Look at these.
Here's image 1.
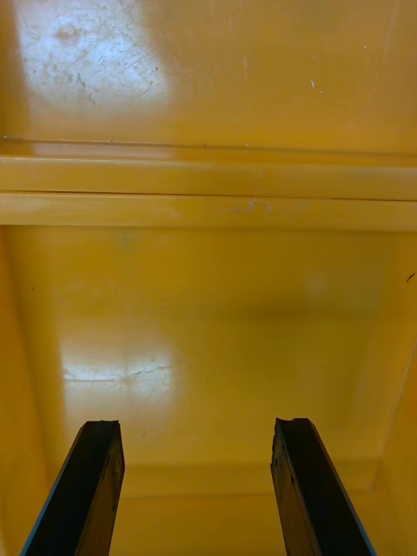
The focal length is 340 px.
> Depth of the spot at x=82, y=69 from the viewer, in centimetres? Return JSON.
{"value_cm": 19.0}
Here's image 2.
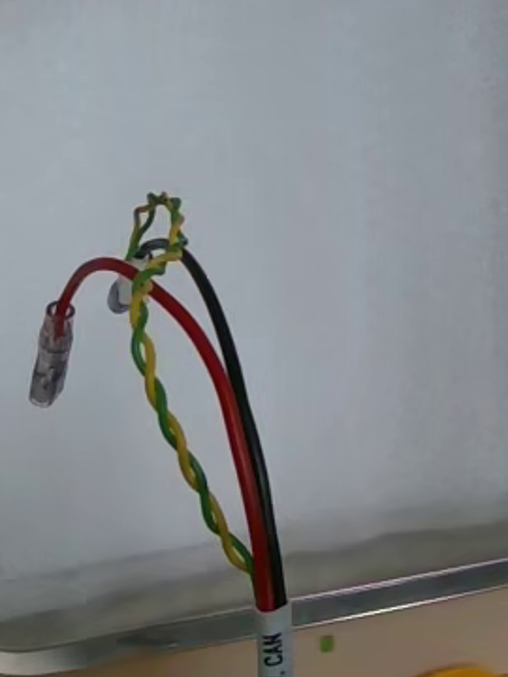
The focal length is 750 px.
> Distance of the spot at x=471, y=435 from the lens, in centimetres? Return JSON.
{"value_cm": 26.2}
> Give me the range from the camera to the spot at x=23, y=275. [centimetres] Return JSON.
{"value_cm": 23.7}
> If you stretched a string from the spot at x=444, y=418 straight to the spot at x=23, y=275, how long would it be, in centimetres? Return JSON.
{"value_cm": 15.0}
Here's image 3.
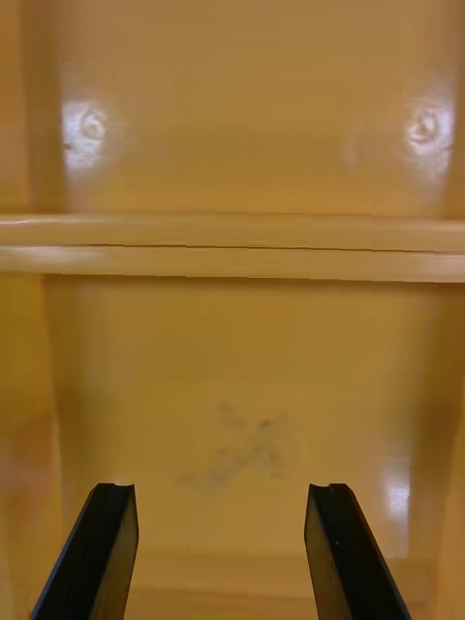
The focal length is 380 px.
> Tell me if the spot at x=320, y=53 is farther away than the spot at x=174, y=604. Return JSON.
{"value": false}
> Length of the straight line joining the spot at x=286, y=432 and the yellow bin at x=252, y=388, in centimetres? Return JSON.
{"value_cm": 4.2}
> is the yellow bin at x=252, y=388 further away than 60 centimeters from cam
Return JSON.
{"value": false}
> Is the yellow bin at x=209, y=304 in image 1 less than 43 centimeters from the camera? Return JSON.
{"value": true}
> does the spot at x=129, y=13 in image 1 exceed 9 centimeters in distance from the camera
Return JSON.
{"value": true}
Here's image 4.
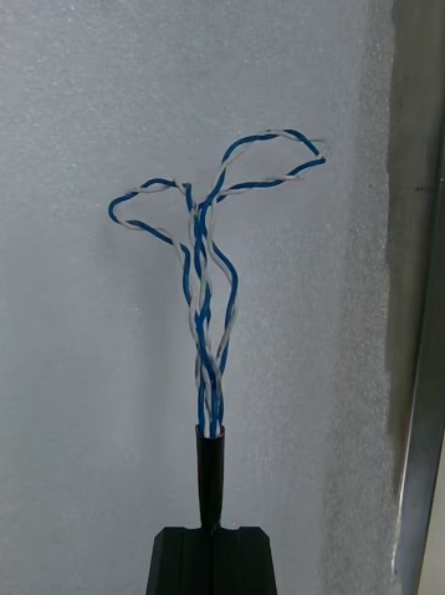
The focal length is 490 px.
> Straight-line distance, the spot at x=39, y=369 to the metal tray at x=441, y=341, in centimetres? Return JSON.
{"value_cm": 12.7}
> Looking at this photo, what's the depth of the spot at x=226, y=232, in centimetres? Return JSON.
{"value_cm": 13.9}
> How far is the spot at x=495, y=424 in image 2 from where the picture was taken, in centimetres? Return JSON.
{"value_cm": 26.2}
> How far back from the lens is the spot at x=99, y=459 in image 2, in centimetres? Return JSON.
{"value_cm": 25.1}
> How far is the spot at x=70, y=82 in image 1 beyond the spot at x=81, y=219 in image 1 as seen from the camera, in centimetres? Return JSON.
{"value_cm": 3.6}
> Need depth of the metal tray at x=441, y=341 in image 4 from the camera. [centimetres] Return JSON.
{"value_cm": 16.2}
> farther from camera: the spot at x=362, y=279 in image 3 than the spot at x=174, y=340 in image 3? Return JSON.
{"value": false}
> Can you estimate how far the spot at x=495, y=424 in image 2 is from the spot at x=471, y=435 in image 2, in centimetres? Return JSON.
{"value_cm": 1.0}
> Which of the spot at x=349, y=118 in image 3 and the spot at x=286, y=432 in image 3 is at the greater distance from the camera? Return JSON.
{"value": "spot at x=286, y=432 in image 3"}
